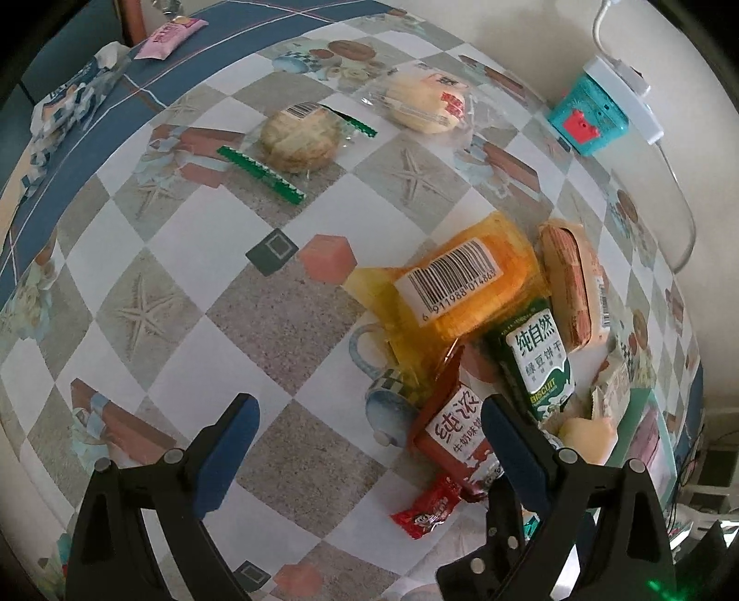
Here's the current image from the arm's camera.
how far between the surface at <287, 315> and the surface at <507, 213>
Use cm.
17.2
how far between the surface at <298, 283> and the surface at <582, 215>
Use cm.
27.2
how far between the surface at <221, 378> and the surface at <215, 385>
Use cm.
0.5
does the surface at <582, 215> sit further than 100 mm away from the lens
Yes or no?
yes
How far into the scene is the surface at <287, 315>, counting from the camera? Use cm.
14.6
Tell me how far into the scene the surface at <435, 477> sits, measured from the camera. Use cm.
14.8
